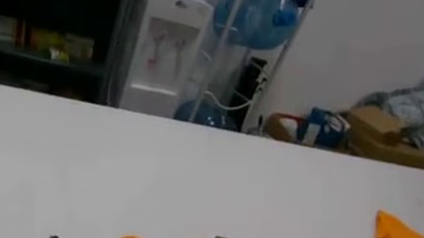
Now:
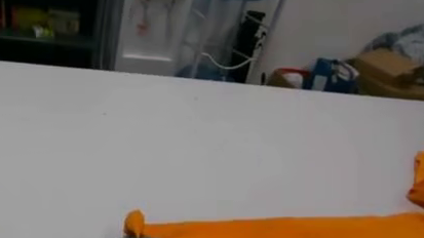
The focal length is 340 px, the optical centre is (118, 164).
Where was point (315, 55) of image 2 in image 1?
[311, 104]
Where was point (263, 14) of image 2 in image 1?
[265, 62]
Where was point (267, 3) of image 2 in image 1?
[269, 53]
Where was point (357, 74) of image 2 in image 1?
[348, 127]
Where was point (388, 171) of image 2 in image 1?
[354, 225]
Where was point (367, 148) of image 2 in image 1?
[339, 203]
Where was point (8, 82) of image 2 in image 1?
[40, 113]
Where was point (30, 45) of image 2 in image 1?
[44, 65]
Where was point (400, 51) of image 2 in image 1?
[389, 111]
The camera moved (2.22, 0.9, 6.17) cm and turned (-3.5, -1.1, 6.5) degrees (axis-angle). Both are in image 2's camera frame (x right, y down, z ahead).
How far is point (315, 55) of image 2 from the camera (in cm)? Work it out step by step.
Same point in image 1: (311, 104)
Lens distortion: small
Corrected for the turn = (311, 104) rotated by (3.5, 1.1, -6.5) degrees = (313, 59)
Parallax in y = 59 - 55 = 4 px, too small to triangulate
Estimated depth: about 206.2 cm
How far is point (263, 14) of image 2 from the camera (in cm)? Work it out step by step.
Same point in image 1: (265, 62)
Lens distortion: small
Corrected for the turn = (265, 62) rotated by (3.5, 1.1, -6.5) degrees = (262, 21)
Parallax in y = 21 - 14 = 7 px, too small to triangulate
Estimated depth: about 169.5 cm
